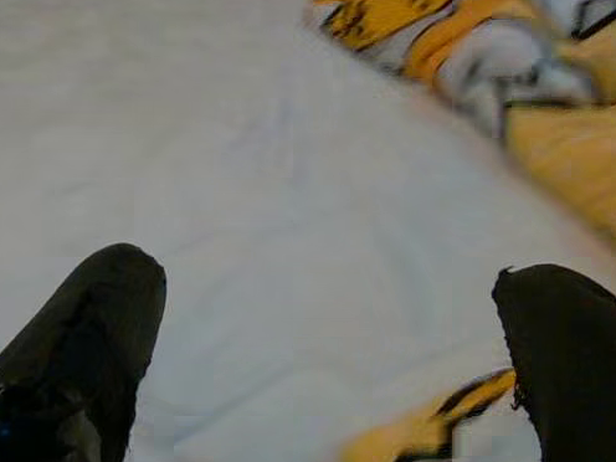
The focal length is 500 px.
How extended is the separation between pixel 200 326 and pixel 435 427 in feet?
0.487

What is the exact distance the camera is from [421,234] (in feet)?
1.069

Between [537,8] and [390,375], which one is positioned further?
[537,8]

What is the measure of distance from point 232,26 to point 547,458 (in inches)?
24.30

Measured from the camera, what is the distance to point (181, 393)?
28.3 centimetres

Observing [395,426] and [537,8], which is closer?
[395,426]

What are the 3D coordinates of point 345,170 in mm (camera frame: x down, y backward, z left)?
(-45, -383, -28)

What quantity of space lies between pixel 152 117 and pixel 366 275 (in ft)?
0.945

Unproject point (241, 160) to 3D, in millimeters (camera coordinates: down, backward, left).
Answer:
(-57, -411, 55)

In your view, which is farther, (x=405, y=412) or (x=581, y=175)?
(x=581, y=175)

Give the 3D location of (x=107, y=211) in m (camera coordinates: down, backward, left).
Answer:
(-0.015, -0.388, 0.157)

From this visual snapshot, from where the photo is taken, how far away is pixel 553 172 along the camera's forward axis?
1.055 ft

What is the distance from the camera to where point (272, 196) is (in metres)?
0.374

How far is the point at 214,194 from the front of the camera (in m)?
0.385

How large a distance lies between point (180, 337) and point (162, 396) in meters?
0.036

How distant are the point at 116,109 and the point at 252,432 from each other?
0.367 m

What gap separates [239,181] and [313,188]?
0.061 m

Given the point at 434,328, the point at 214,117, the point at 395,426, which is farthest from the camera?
the point at 214,117

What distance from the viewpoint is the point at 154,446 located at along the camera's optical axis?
10.84 inches

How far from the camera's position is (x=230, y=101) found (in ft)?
1.586

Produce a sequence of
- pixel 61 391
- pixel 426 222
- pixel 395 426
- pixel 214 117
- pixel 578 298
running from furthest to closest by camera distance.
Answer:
1. pixel 214 117
2. pixel 426 222
3. pixel 395 426
4. pixel 578 298
5. pixel 61 391

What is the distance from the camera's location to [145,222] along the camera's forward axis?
373mm

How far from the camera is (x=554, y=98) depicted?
33.8 cm
